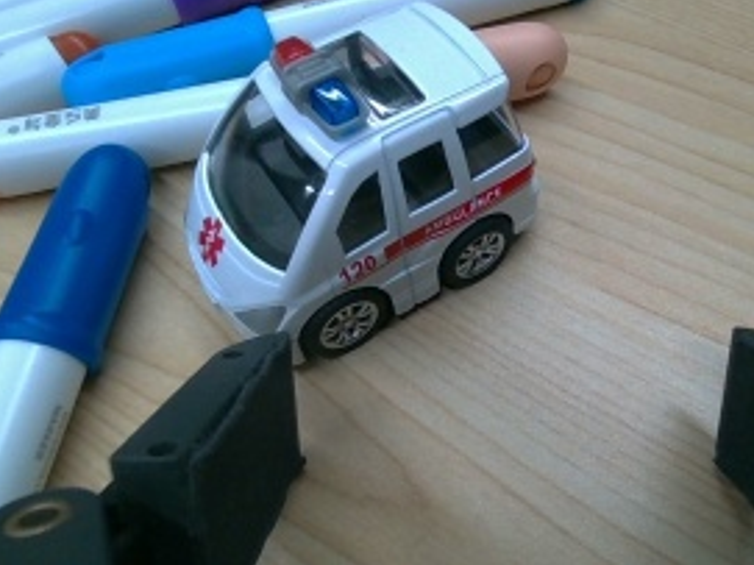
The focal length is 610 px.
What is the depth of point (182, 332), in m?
0.116
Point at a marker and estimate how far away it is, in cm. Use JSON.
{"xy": [45, 335], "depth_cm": 10.3}
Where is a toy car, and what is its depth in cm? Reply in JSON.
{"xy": [363, 190], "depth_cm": 9.0}
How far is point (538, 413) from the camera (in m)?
0.108
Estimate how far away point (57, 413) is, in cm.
10.1
